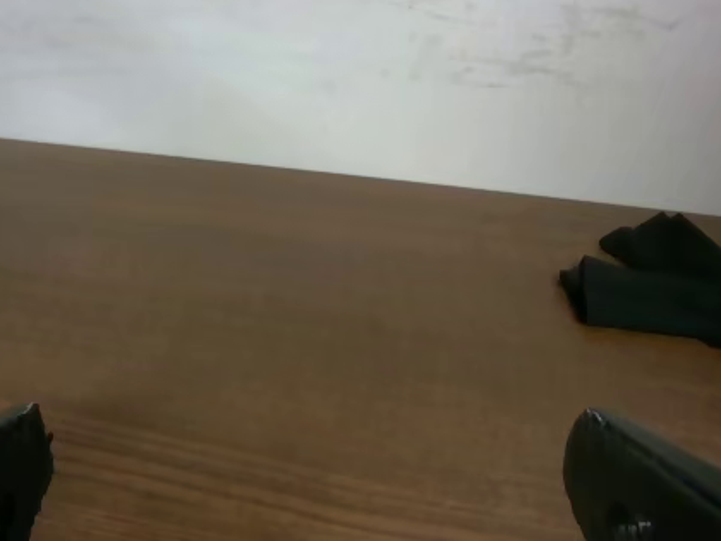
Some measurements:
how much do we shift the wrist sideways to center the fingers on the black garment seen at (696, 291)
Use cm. Right: 28.7 centimeters
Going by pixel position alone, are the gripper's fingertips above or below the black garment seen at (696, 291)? Below
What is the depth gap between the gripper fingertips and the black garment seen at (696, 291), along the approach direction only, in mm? Around 285 millimeters
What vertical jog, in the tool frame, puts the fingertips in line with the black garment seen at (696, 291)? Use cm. Down: 14.1 centimeters
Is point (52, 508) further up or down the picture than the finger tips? Down
